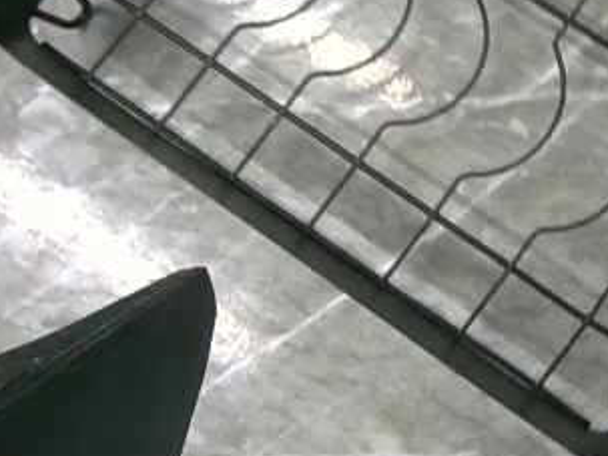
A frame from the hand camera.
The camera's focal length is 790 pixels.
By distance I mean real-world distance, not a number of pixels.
1. How far are the point at <314, 302> and the point at <265, 131> from each other?
Measured in 3D, the distance from the point at <314, 302> to the point at <265, 131> is 2.9 inches.
2. How far are the point at <530, 340> and the point at <602, 95> from each other?
Measured in 3D, the distance from the point at <530, 340> to the point at <602, 95> is 4.1 inches.
3. How far are the point at <163, 394> and the point at <201, 260> from each other?
Measured in 3D, the distance from the point at <163, 394> to the point at <201, 260> is 8.4 inches.
4. So is the point at <163, 394> further from the camera than 7 inches, would you say? Yes or no?
No.
5. Let me know the depth of the point at <602, 95>.
From where the picture was taken, the point at <602, 95> is about 11.9 inches away.
6. What distance separates the point at <201, 260> from the camera?
In camera coordinates, the point at <201, 260> has a depth of 13.6 inches.
7. Guess how far the point at <314, 302> is from the lens.
The point at <314, 302> has a depth from the camera of 13.1 inches.
